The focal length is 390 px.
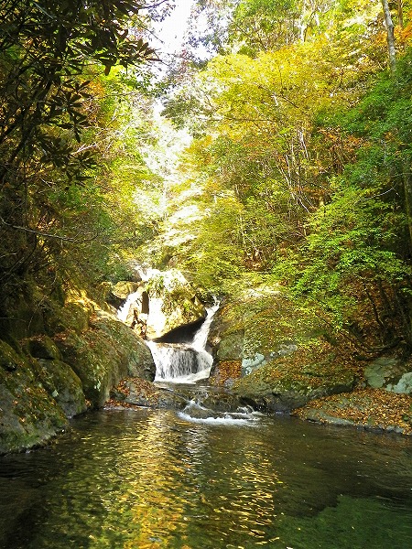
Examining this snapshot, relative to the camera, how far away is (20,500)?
4.40 metres

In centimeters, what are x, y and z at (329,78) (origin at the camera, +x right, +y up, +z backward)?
(472, 753, -1484)

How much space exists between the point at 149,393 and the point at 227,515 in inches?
299

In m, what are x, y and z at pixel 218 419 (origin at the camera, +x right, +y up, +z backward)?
(0.33, -3.87, -10.30)

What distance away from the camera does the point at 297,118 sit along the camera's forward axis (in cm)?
1445

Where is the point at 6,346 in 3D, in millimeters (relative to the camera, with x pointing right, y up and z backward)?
(-3756, -1356, -7297)

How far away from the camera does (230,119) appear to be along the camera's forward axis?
16906 mm

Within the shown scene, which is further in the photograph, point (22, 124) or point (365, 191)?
point (365, 191)

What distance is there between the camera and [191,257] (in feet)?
66.3

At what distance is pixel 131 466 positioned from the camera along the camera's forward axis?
230 inches

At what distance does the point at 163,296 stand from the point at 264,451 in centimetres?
1500

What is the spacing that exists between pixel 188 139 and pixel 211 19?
6.74 meters

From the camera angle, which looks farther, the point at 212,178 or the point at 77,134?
the point at 212,178

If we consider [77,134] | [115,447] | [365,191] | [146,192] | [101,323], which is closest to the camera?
[77,134]

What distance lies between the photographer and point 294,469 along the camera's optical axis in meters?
6.37

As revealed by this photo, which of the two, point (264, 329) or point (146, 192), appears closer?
point (264, 329)

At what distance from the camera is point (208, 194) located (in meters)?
20.8

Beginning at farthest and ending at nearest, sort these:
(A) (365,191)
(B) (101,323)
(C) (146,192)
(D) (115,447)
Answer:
(C) (146,192), (B) (101,323), (A) (365,191), (D) (115,447)

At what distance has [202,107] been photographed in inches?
800

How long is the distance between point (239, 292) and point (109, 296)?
11.3m

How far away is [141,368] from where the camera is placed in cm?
1377

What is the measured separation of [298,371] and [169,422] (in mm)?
5436

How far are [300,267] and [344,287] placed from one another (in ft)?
4.80
